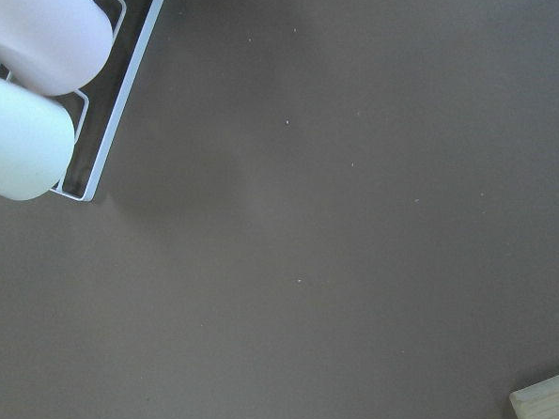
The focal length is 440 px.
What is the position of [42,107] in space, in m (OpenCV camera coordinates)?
(-0.156, -0.067, 0.288)

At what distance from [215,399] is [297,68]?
0.959 ft

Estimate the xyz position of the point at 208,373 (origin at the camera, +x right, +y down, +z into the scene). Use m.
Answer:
(-0.062, 0.141, 0.374)

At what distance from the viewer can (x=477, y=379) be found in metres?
0.35

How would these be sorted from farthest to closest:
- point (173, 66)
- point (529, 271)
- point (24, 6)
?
point (173, 66)
point (529, 271)
point (24, 6)

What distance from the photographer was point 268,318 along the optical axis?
1.215 feet

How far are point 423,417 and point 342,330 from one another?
96 mm

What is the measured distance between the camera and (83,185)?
0.39m

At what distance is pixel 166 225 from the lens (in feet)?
1.25

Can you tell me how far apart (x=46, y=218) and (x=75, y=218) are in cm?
2.8

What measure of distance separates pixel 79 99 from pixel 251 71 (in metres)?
0.15

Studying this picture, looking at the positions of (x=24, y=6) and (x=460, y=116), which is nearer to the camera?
(x=24, y=6)

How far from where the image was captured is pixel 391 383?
1.177ft

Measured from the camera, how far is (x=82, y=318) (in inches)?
15.24

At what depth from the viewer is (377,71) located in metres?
0.37

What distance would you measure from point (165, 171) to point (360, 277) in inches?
7.50

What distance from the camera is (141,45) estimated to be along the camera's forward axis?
0.38 metres

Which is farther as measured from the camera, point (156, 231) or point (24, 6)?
point (156, 231)

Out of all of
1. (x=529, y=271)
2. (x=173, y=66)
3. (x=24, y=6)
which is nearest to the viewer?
(x=24, y=6)

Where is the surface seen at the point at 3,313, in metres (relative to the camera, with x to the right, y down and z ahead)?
(-0.252, 0.095, 0.395)

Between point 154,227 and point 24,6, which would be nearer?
point 24,6

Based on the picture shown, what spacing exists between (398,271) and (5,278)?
35.1 cm

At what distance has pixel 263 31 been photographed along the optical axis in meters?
0.38
